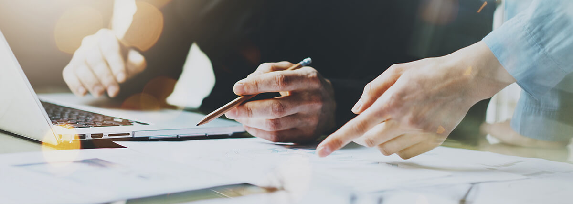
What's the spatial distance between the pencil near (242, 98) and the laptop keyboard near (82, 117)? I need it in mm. I get 230 millimetres.
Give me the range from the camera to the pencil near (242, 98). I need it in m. I'd say 0.48 metres.
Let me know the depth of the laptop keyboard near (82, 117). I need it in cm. The depth is 54 centimetres.
